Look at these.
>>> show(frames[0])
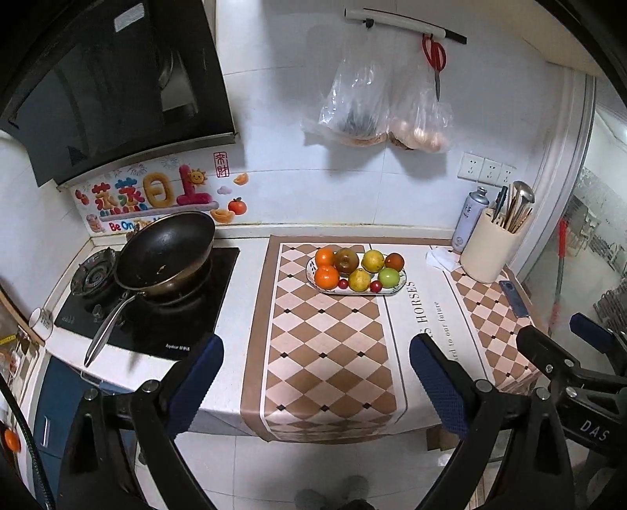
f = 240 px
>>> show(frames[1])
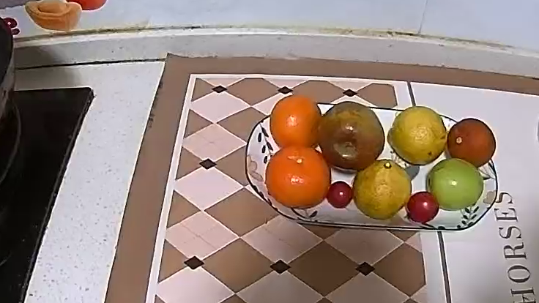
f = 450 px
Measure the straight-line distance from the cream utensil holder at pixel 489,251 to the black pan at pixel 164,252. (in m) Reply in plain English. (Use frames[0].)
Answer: About 0.969 meters.
